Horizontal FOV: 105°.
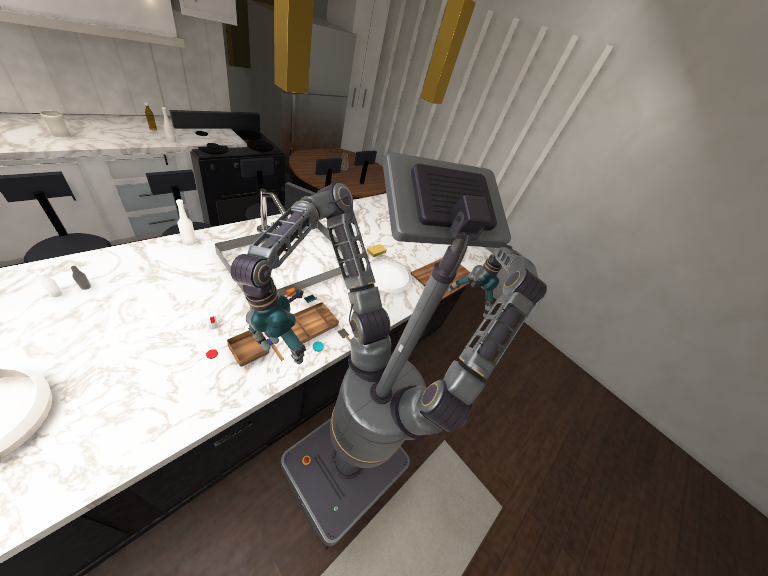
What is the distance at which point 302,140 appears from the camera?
3547 mm

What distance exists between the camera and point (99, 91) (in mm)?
2548

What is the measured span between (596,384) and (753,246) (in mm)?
1711

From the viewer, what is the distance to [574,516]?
6.974ft

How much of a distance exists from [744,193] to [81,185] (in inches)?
194.61

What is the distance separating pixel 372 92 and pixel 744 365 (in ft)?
15.446

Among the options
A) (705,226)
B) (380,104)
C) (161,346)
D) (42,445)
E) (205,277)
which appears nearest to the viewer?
(42,445)

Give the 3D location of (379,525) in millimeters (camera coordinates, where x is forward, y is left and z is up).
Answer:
(1799, 28, -1460)

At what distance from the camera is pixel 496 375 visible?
285.4 cm

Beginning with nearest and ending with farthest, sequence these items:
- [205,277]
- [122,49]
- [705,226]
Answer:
[205,277] → [705,226] → [122,49]

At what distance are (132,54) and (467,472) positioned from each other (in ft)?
14.421

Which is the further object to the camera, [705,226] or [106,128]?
[106,128]

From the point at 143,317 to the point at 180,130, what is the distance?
2383 millimetres

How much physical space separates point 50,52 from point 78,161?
85.0 centimetres

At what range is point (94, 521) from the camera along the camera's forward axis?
1159 millimetres

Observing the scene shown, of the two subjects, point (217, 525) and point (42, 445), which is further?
point (217, 525)

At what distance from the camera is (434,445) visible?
2234 millimetres

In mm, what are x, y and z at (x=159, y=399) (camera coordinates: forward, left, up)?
(1152, 883, -439)

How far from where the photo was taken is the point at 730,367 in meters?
2.355

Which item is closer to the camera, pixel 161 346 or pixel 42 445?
pixel 42 445

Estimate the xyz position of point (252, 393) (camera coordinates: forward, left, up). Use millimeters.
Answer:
(1255, 564, -452)

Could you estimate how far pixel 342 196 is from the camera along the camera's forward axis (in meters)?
1.024

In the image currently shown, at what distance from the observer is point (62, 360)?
45.81 inches
